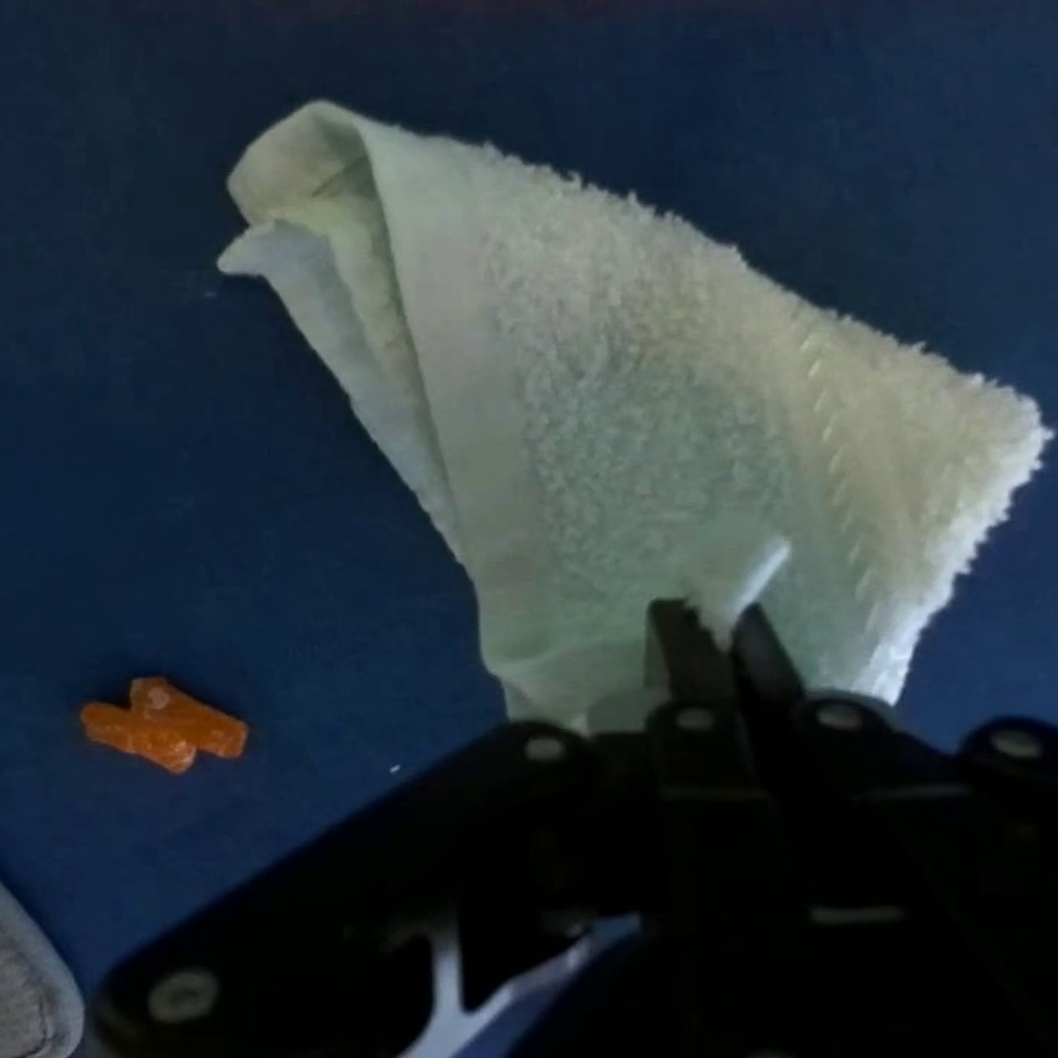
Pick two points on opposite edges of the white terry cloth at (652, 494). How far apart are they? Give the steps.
Actual size ≈ 13.0 cm
Opposite edges: (287, 306), (919, 633)
Size in the image = √((919 − 287)² + (633 − 306)²) = 712 px
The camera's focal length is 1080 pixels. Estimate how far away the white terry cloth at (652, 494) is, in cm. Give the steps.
Distance = focal length × actual size ÷ size in the image = 1080 × 13.0 ÷ 712 = 19.7 cm
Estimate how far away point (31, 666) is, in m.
0.274
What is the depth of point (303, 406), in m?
0.235
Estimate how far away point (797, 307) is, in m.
0.187
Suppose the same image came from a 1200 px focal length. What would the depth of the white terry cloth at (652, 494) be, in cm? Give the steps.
Distance = focal length × actual size ÷ size in the image = 1200 × 13.0 ÷ 712 = 21.9 cm
